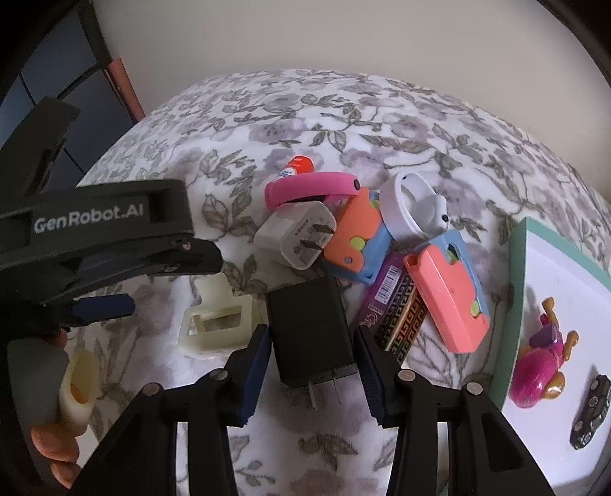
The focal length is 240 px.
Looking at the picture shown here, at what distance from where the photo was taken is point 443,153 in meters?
0.203

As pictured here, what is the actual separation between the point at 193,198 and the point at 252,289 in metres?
0.135

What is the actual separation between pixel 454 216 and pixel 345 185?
0.334 ft

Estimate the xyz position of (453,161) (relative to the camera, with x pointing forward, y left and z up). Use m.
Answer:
(0.193, -0.149, 0.111)

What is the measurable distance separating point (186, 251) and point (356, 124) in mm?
250

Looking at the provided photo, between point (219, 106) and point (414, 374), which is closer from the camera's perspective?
point (414, 374)

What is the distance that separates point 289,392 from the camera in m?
0.130

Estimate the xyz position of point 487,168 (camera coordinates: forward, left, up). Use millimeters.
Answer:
(190, -200, 114)

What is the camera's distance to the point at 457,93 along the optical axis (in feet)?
0.899

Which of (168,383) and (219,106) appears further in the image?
(219,106)

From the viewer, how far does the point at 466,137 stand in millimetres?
219

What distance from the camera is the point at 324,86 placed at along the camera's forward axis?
0.322 metres

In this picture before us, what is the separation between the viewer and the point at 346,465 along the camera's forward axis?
0.103 m

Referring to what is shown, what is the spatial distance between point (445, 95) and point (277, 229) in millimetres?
413

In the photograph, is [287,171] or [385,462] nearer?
[385,462]

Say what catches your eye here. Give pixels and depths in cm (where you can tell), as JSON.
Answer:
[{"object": "teal-rimmed tray", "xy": [516, 305]}, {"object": "black plug charger", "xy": [309, 328], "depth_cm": 11.2}, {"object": "floral blanket", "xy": [306, 439], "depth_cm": 11.5}, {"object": "pink toy", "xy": [542, 366]}]

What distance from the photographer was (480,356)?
119 mm

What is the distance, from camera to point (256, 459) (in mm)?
110
